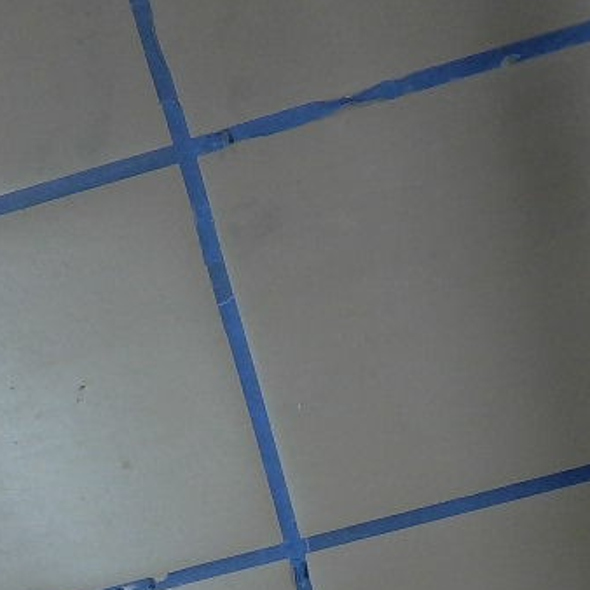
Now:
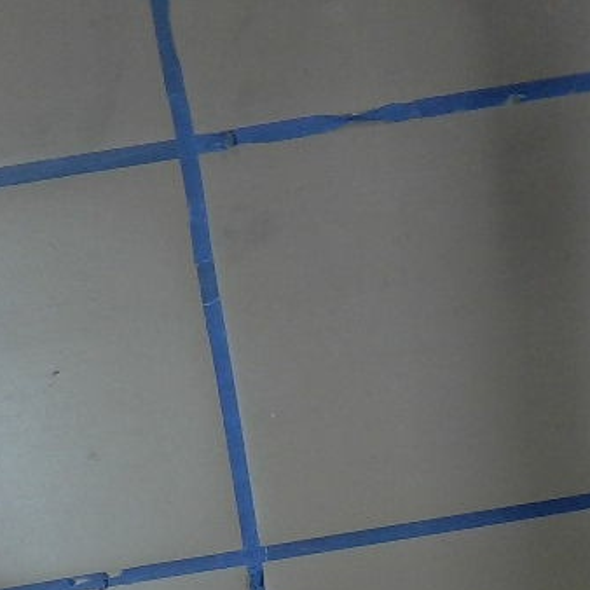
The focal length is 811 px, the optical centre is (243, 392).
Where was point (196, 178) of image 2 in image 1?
[197, 181]
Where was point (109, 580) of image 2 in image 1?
[155, 585]
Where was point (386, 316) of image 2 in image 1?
[403, 296]
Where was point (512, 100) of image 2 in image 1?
[507, 62]
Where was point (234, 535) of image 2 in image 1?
[273, 529]
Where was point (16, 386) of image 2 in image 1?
[45, 404]
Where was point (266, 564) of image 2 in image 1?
[308, 556]
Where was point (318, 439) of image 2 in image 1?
[347, 426]
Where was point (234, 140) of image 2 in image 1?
[230, 138]
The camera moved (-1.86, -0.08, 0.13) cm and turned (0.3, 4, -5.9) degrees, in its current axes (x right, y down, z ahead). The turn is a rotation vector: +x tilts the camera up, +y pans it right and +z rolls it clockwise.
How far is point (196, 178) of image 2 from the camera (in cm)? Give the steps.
Match in image 1: (197, 181)
Lens distortion: small
Corrected for the turn = (197, 181) rotated by (-0.3, -4, 5.9) degrees = (162, 178)
Disparity in x = 162 - 196 = -34 px
Pixels from centre = 162 - 243 = -81 px
Depth = (focal length * move right - pixels from centre * move ahead) / disparity = (811 * (-1.86) - (-81) * 0.13) / (-34) = (-1508.46 - (-10.53)) / (-34) = -1497.93 / (-34) = 44.1 cm
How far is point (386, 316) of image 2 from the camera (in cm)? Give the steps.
Match in image 1: (403, 296)
Lens distortion: small
Corrected for the turn = (403, 296) rotated by (-0.3, -4, 5.9) degrees = (354, 315)
Disparity in x = 354 - 386 = -32 px
Pixels from centre = 354 - 243 = 111 px
Depth = (focal length * move right - pixels from centre * move ahead) / disparity = (811 * (-1.86) - 111 * 0.13) / (-32) = (-1508.46 - 14.43) / (-32) = -1522.89 / (-32) = 47.6 cm
